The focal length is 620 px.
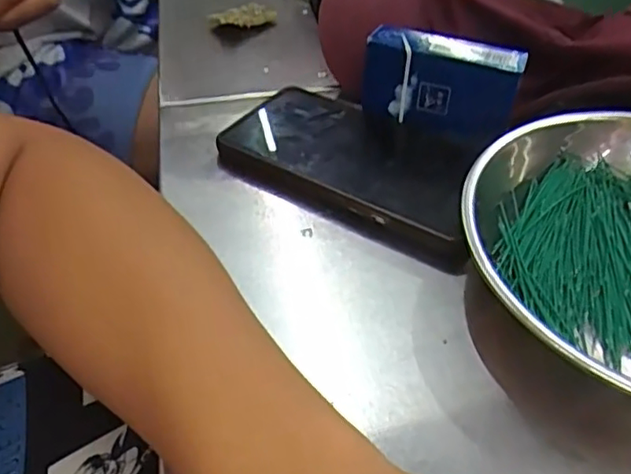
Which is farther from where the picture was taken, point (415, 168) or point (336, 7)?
point (336, 7)

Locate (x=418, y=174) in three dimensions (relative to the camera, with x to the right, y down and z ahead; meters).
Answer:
(0.058, -0.035, 0.350)

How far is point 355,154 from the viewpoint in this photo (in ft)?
1.160

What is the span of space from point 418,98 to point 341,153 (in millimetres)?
62

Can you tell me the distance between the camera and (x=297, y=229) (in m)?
0.332

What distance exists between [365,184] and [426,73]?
0.082 m

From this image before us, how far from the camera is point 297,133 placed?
0.378m

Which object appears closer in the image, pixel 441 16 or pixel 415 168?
pixel 415 168

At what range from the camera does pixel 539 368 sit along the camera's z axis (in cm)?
29.9

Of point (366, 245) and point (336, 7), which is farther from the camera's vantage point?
point (336, 7)

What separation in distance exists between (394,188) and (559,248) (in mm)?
89

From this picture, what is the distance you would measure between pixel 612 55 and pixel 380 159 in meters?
0.146

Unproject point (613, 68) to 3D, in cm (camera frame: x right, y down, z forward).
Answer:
(17.3, -9.8, 36.2)

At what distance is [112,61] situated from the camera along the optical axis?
0.716m

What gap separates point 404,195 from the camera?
333 millimetres

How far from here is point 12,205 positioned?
0.277m

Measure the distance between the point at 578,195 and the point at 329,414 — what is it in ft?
0.668

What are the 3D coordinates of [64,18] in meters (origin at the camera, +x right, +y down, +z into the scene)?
(-0.291, -0.253, 0.722)

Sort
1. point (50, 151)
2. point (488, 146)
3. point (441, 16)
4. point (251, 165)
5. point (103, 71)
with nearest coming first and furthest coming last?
point (50, 151)
point (488, 146)
point (251, 165)
point (441, 16)
point (103, 71)

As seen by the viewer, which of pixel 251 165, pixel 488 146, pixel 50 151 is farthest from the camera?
pixel 251 165

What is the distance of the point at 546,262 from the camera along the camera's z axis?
0.989 ft

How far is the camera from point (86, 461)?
35.2 centimetres

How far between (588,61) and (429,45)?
9.4 centimetres
